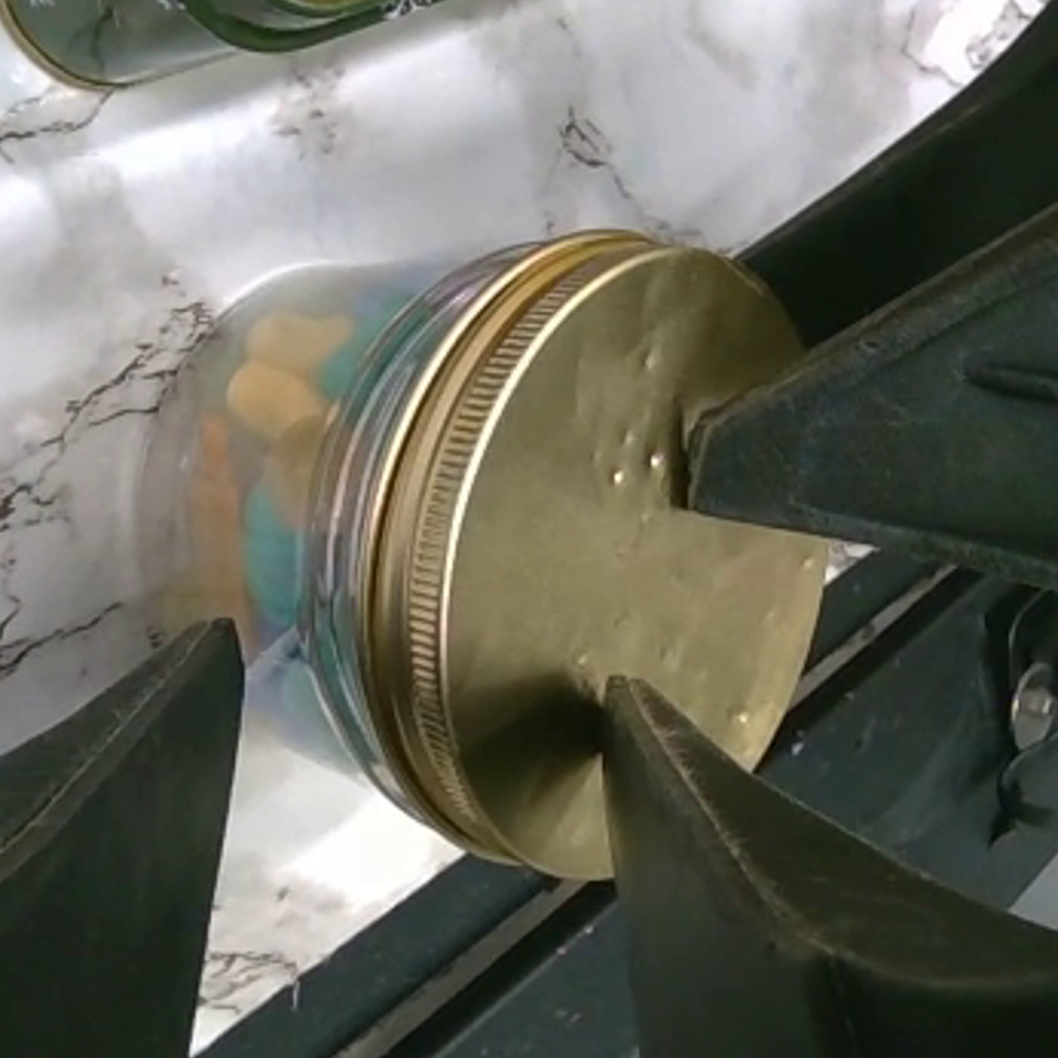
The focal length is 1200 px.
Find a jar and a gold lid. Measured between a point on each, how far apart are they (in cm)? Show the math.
Jar: at (411, 472), depth ≈ 13.7 cm
Gold lid: at (539, 564), depth ≈ 14.1 cm
Difference across the image ≈ 1.8 cm
Depth difference = 14.1 − 13.7 = 0.4 cm
Distance = √(difference across the image² + depth difference²) = √(1.8² + 0.4²) = 1.8 cm
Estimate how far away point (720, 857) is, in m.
0.088
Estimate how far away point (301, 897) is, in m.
0.213
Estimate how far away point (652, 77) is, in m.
0.237
